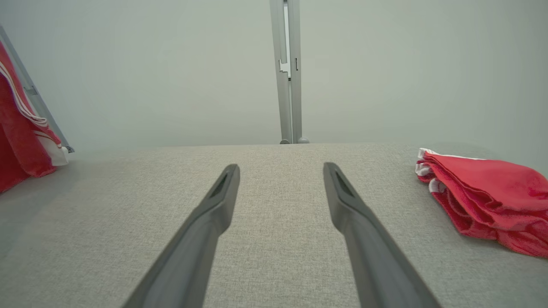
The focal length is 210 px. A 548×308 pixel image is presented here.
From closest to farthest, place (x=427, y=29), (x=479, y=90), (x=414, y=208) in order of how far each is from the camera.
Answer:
(x=414, y=208), (x=427, y=29), (x=479, y=90)

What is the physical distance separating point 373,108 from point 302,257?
0.593 meters

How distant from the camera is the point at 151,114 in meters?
0.787

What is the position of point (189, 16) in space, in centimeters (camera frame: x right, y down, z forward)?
(-24.5, -40.2, 60.7)

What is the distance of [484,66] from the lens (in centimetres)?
55.8

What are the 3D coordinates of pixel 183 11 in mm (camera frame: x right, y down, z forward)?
(-258, -414, 602)

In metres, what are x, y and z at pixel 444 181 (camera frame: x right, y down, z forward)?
(0.201, 0.033, 0.242)

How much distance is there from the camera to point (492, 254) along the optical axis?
0.200 metres

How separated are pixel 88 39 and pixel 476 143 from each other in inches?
52.41

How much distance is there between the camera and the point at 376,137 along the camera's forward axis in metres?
0.714

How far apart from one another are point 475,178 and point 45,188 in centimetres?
67.1

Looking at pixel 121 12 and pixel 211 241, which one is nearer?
pixel 211 241

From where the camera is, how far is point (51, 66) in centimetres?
74.5

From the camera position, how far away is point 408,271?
0.057m

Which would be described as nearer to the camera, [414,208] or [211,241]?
[211,241]

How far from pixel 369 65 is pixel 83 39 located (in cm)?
93.2

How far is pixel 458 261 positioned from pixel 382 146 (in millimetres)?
246

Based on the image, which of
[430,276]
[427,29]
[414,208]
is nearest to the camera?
[430,276]

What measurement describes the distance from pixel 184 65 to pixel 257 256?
66.1 centimetres

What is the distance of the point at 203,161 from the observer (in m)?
0.404

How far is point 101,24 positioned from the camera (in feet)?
2.130

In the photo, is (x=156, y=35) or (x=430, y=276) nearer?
(x=430, y=276)

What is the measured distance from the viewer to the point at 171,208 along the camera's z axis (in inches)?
11.49
